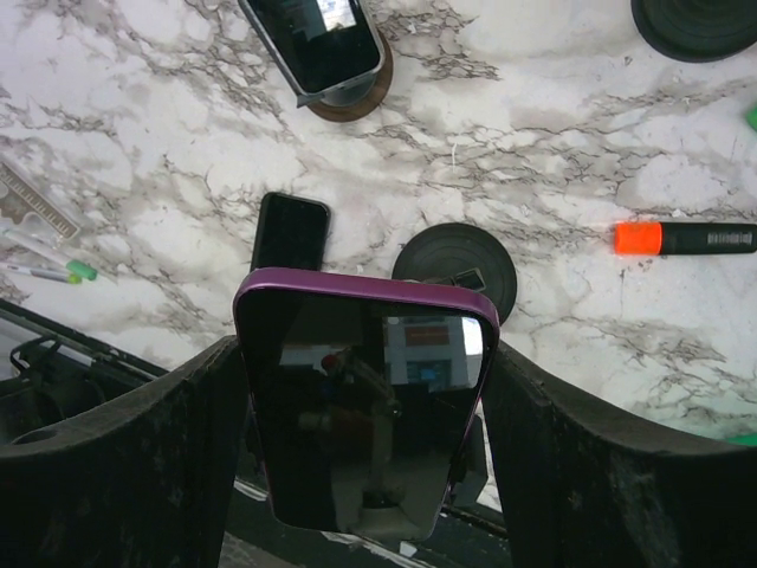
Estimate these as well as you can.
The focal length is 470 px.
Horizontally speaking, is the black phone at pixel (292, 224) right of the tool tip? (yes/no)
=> No.
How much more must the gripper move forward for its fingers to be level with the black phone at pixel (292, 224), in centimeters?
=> 25.4
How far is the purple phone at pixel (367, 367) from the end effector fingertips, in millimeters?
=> 12
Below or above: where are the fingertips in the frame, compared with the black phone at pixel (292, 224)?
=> Below.
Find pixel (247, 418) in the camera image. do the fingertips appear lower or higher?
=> Higher.
